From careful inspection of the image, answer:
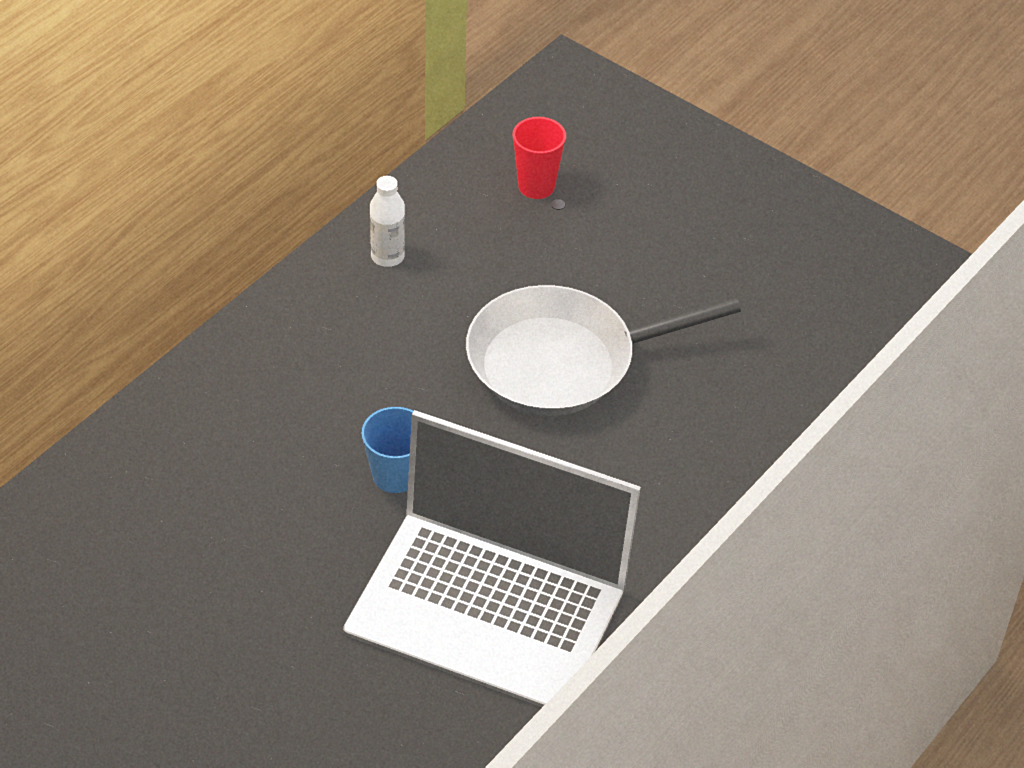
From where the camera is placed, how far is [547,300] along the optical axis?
345.0 centimetres

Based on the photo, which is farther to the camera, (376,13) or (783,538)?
(376,13)

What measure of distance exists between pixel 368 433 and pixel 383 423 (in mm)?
30

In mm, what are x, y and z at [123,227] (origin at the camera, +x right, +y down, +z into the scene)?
(-615, -248, 3694)

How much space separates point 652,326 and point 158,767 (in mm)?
975

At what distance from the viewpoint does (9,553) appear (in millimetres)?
3144

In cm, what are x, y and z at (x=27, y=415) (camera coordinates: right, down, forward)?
(-77.6, 5.0, 373.8)

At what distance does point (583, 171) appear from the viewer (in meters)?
3.676

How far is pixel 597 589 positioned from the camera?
3119mm

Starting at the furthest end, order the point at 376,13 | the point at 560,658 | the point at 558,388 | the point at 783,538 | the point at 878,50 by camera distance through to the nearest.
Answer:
the point at 878,50, the point at 376,13, the point at 558,388, the point at 560,658, the point at 783,538

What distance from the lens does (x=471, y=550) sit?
315.6 centimetres

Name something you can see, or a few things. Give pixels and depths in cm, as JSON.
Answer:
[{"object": "bottle", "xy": [387, 224], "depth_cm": 345.6}]

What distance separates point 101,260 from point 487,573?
0.945 metres

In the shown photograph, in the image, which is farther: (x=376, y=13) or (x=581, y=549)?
(x=376, y=13)

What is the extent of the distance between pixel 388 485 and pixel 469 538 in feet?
0.463

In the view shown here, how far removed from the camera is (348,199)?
4223mm

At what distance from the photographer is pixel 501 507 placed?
3.108 m

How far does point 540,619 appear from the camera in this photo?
308.5 cm
